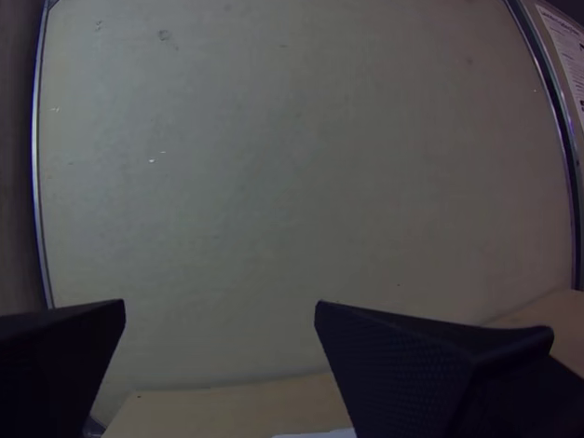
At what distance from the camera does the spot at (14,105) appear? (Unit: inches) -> Somewhere near 18.9 in.
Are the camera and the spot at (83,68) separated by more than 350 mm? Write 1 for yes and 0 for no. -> 1
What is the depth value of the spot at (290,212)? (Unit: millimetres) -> Its depth is about 620 mm.
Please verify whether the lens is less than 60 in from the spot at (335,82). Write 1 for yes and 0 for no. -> 1
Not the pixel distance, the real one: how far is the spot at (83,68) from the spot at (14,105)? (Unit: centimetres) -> That's roughly 18.4 cm.
